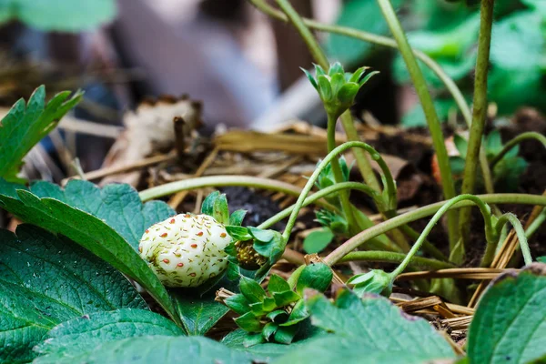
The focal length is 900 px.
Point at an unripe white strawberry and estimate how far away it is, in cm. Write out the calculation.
Position in the image: (186, 249)
Endpoints: (140, 253), (229, 242)
Apparent size = sqrt((229 - 140)**2 + (253 - 242)**2) = 90 px
True size ~ 2.5 cm
Depth = focal length * true size / apparent size = 900 * 2.5 / 90 = 25.0 cm
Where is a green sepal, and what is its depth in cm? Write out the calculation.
Position in the image: (372, 283)
Endpoints: (347, 283), (391, 283)
Apparent size = 391 - 347 = 44 px
True size ~ 1.1 cm
Depth = focal length * true size / apparent size = 900 * 1.1 / 44 = 22.5 cm
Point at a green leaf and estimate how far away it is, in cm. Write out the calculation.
Position in the image: (109, 205)
Endpoints: (0, 190), (175, 214)
Apparent size = sqrt((175 - 0)**2 + (214 - 190)**2) = 177 px
True size ~ 5.5 cm
Depth = focal length * true size / apparent size = 900 * 5.5 / 177 = 28.0 cm
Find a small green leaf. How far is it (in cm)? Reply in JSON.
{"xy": [315, 278], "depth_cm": 22.7}
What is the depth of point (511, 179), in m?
0.325
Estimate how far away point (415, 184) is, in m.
0.351
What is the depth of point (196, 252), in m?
0.243
